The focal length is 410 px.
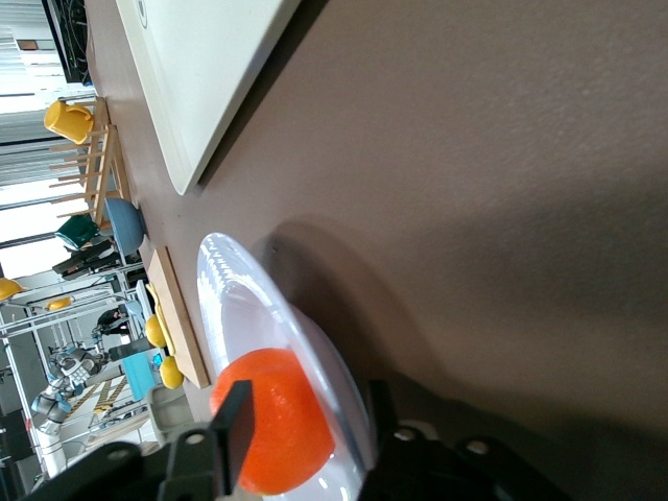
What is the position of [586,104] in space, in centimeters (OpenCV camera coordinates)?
(4.8, -2.9, 7.8)

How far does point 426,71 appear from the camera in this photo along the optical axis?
10.9 centimetres

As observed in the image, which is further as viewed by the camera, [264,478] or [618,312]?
[264,478]

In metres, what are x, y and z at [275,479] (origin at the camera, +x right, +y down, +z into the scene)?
(-0.027, 0.100, 0.175)

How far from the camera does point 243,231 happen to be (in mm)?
282

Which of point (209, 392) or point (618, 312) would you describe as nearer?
point (618, 312)

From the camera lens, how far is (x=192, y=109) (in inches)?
11.68

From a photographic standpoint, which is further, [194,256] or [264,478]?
[194,256]

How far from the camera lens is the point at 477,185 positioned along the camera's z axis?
0.343 feet

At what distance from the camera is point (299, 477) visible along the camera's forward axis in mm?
179

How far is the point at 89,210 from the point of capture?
0.97m

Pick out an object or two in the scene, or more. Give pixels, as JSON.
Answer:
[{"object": "plate", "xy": [235, 282]}]

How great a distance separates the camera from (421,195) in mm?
123

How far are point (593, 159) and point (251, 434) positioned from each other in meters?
0.15

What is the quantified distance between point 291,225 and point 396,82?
0.11m

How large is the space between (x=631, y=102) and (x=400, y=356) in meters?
0.11

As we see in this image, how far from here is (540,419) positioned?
10.6 centimetres

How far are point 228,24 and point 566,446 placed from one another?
22.6 centimetres
